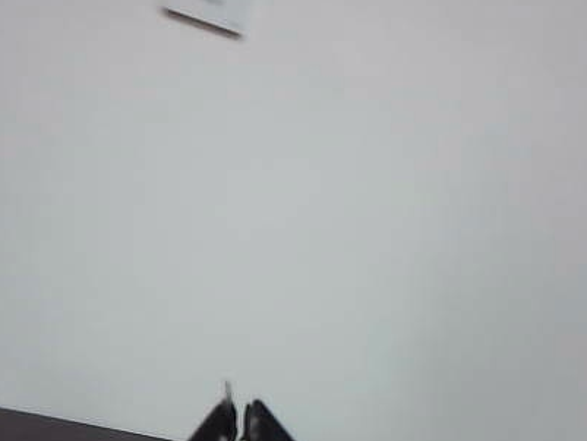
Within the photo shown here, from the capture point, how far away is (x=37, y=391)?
751 millimetres

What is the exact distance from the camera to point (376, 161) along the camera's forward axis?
80.6 cm

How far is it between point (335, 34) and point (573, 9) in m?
0.29

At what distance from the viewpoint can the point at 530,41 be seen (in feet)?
2.72

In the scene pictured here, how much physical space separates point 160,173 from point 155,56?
4.99 inches

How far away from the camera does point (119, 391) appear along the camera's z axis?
2.535 ft

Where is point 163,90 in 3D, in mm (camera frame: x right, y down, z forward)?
(-144, -144, 737)

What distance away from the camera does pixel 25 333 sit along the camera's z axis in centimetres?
73.5

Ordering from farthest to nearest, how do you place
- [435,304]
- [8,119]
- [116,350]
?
1. [435,304]
2. [116,350]
3. [8,119]

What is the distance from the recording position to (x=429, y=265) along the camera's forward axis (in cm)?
84.2

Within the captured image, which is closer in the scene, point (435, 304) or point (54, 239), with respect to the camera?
point (54, 239)

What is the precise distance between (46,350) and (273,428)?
70.2 centimetres

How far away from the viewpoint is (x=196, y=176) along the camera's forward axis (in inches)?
29.87

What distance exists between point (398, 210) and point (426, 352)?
0.620 feet

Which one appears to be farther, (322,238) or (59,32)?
(322,238)

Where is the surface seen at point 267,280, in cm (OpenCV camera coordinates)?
(-3.1, 7.2, 79.3)

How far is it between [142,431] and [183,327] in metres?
0.14

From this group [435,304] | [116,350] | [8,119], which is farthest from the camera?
[435,304]

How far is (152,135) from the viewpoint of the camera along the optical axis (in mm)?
741

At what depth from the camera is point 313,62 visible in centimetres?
77.2

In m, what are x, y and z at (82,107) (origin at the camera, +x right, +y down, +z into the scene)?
(-0.229, -0.123, 0.720)

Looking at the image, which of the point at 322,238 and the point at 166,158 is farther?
the point at 322,238

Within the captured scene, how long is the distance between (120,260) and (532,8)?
1.849 ft
